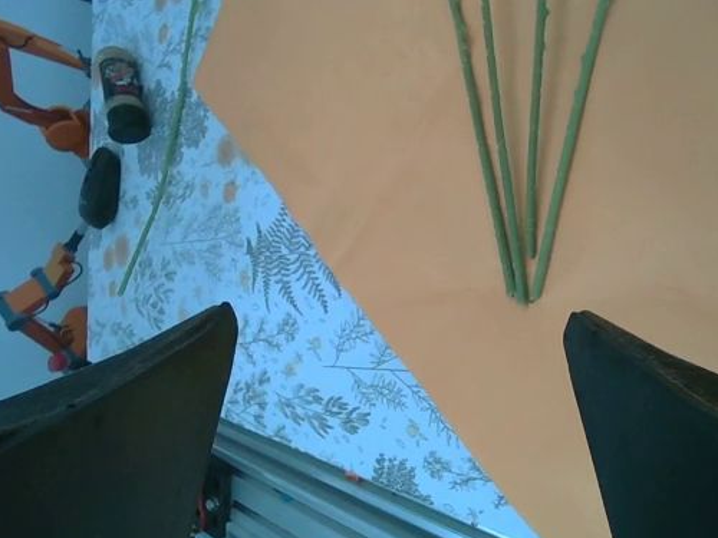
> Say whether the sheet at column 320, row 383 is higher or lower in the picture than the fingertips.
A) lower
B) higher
A)
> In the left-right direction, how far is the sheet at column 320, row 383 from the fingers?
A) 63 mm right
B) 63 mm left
B)
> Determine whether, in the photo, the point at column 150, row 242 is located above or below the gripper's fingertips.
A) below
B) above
B)
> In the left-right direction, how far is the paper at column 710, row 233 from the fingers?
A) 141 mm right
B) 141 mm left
A)
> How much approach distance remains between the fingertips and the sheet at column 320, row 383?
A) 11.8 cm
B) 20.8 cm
A)
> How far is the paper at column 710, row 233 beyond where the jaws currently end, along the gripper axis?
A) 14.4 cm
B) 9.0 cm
B)
